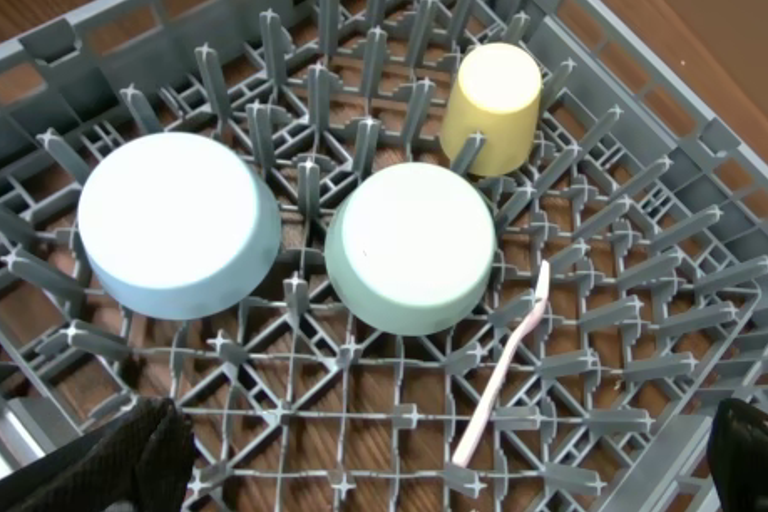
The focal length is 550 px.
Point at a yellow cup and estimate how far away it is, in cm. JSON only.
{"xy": [496, 99], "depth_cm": 37.0}
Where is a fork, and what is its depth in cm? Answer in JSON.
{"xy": [501, 372], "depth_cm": 38.0}
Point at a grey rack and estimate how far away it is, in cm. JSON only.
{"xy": [701, 270], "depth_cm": 47.5}
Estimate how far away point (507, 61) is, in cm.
37.9
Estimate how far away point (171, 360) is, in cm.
36.4
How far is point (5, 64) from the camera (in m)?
0.33
